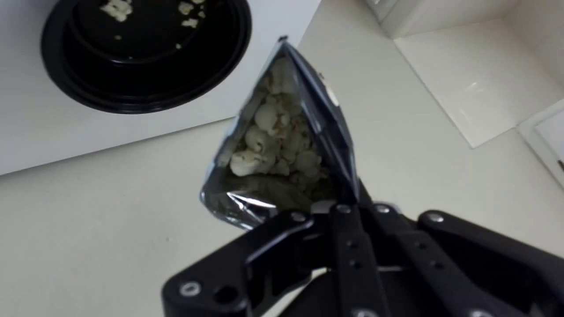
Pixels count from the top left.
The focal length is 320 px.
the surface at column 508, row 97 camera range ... 37.7 inches
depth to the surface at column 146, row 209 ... 19.3 inches
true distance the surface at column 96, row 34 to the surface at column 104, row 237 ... 11.2 inches
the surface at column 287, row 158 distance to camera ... 6.4 inches
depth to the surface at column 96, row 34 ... 12.0 inches
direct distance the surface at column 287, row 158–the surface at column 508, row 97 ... 41.4 inches
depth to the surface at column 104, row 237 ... 18.0 inches
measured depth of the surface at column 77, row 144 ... 17.8 inches
